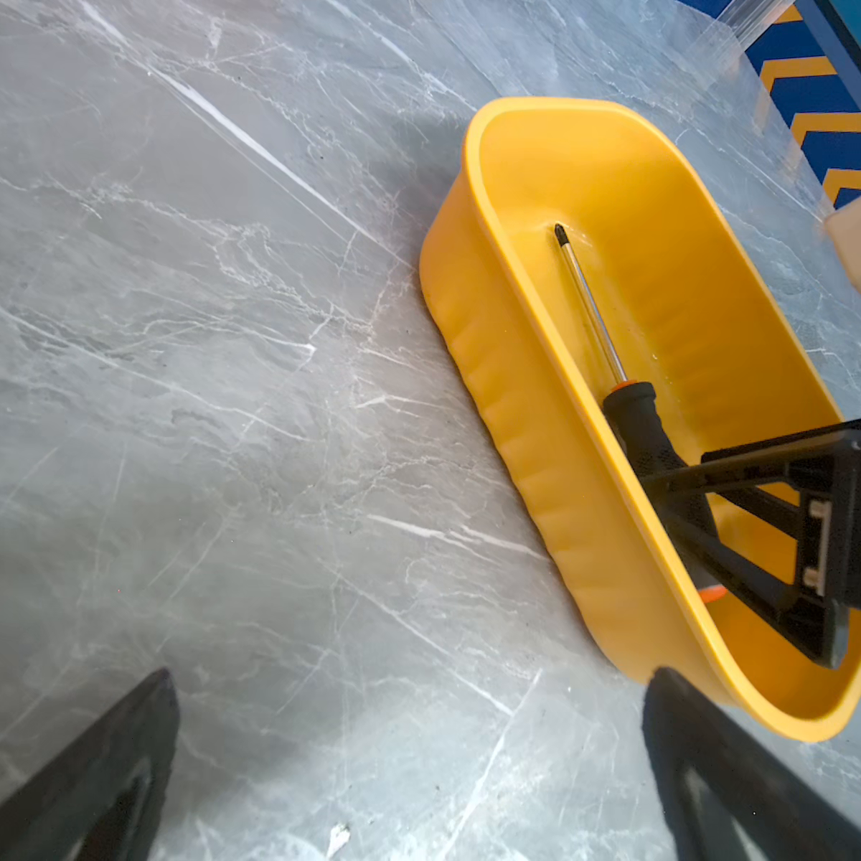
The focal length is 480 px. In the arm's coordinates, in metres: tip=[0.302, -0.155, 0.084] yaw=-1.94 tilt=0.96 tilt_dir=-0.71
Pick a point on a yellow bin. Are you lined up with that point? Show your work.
Yellow bin: at (572, 163)
Spot straight below the gripper: (314, 684)
Gap right in the image ≈ 0.102 m
Gap up in the image ≈ 0.222 m
Image right, in the arm's axes = (cos(yaw), sin(yaw)) = (cos(-1.94), sin(-1.94)) = (-0.361, -0.933)
Image up, in the arm's axes = (-sin(yaw), cos(yaw)) = (0.933, -0.361)
Move = gap right × image right + gap up × image up = 0.102 × (-0.361, -0.933) + 0.222 × (0.933, -0.361) = (0.170, -0.175) m
New position = tip + move = (0.302, -0.155) + (0.170, -0.175) = (0.472, -0.330) m
Length of the move = √(0.170² + (-0.175)²) = 0.244 m
Lined up (within 0.02 m)? 0.244 ≥ 0.02, so no
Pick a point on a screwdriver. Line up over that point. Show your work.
Screwdriver: at (630, 402)
Spot straight below the gripper: (314, 684)
Gap right in the image ≈ 0.141 m
Gap up in the image ≈ 0.114 m
Image right, in the arm's axes = (cos(yaw), sin(yaw)) = (cos(-1.94), sin(-1.94)) = (-0.361, -0.933)
Image up, in the arm's axes = (-sin(yaw), cos(yaw)) = (0.933, -0.361)
Move = gap right × image right + gap up × image up = 0.141 × (-0.361, -0.933) + 0.114 × (0.933, -0.361) = (0.055, -0.173) m
New position = tip + move = (0.302, -0.155) + (0.055, -0.173) = (0.357, -0.328) m
Length of the move = √(0.055² + (-0.173)²) = 0.182 m
Lined up before the move (within 0.02 m)? 0.182 ≥ 0.02, so no
